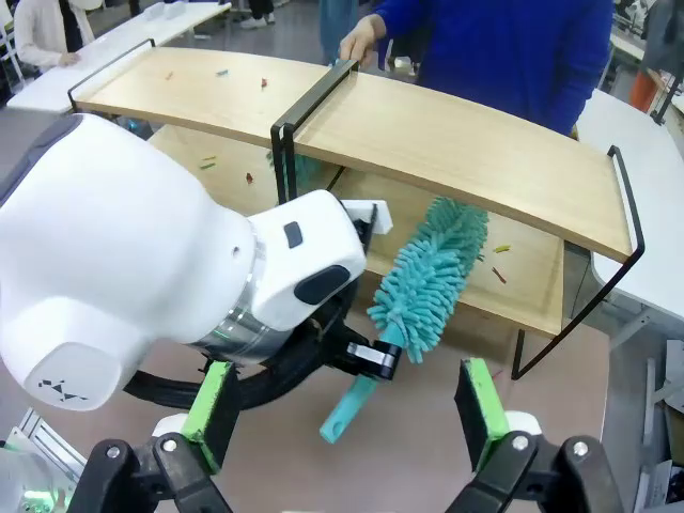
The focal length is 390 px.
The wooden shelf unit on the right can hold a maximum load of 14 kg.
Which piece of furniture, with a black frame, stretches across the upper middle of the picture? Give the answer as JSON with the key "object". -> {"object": "wooden shelves"}
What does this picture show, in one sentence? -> A white robot arm holds a fluffy teal duster beside wooden shelves with black metal frames, while a person in blue stands behind them.
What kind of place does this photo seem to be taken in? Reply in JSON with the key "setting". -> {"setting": "an indoor workspace or lab with white tables"}
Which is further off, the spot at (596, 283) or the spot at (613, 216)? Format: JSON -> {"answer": "spot at (596, 283)"}
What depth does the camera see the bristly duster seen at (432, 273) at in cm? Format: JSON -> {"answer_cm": 43.1}
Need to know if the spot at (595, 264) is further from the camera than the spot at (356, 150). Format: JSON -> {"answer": true}
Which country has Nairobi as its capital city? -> Nairobi is the capital of Kenya.
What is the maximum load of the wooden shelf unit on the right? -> Its maximum load is 14 kg.
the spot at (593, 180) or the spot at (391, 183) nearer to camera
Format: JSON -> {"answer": "spot at (593, 180)"}
